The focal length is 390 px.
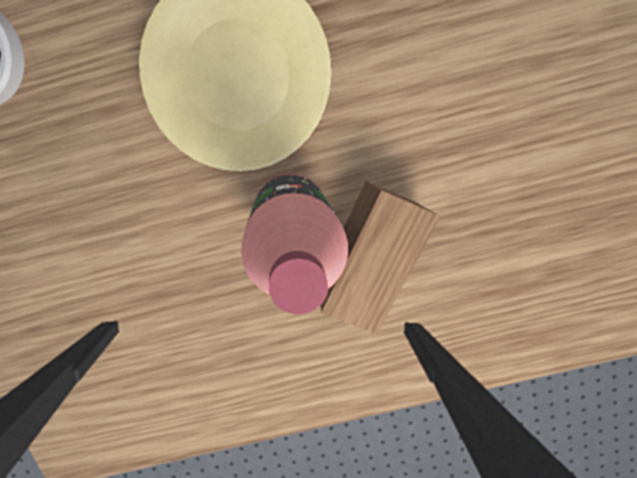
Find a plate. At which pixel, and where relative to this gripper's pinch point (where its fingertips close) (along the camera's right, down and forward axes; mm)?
(235, 79), offset (-52, -172, 195)

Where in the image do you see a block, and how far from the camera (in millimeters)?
[377,255], 338 millimeters

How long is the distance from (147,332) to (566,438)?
5.587ft

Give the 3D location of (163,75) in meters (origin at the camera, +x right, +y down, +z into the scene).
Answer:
(-0.132, -0.140, 0.326)

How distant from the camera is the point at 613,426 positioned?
1.542 metres

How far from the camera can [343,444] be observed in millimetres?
1464

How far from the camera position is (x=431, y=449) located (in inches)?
59.20

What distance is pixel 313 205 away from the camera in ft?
0.797

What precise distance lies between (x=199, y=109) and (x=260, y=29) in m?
0.085

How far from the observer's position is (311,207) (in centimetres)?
24.0

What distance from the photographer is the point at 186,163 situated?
35.9 centimetres

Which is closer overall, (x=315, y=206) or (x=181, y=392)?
(x=315, y=206)

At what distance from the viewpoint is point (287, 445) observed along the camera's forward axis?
4.740ft

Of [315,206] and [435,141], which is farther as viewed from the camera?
[435,141]

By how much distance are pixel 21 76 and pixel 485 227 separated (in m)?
0.448

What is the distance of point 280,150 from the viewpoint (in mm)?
350

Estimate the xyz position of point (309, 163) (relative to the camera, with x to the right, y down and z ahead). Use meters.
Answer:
(-0.009, -0.071, 0.370)

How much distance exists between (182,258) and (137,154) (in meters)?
0.107

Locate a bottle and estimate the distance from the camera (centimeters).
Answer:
(289, 234), 22.2 centimeters
